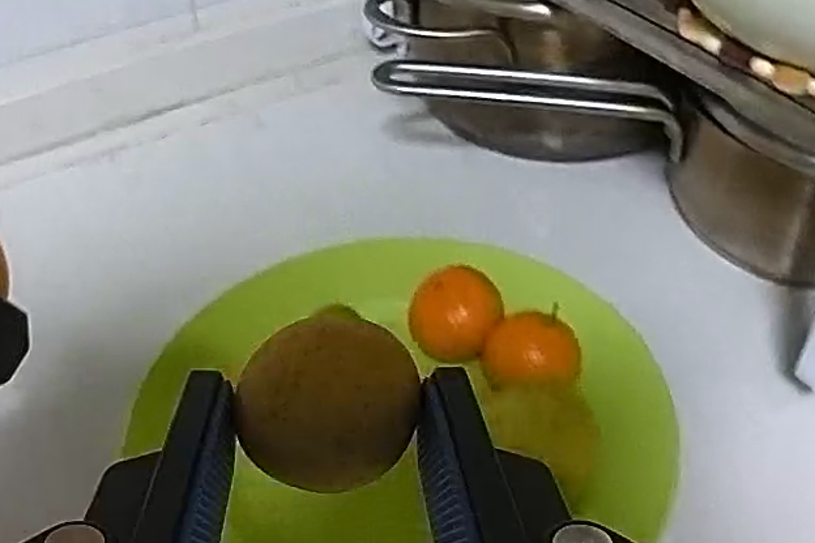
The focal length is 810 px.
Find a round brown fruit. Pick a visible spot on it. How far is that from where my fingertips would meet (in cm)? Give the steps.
Where the fingertips would meet: pixel (333, 395), depth ≈ 12.9 cm
Round brown fruit: pixel (328, 420), depth ≈ 10.8 cm
Forward = object depth - fingertip depth = 10.8 - 12.9 = -2.1 cm
Right of the fingertips ≈ -0.1 cm
Down from the fingertips ≈ -0.2 cm
Total distance = sqrt(forward^2 + right^2 + down^2) = sqrt((-2.1)^2 + (-0.1)^2 + (-0.2)^2) = 2.1 cm
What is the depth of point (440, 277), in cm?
34.3
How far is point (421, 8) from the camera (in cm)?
47.4
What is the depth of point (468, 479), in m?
0.09
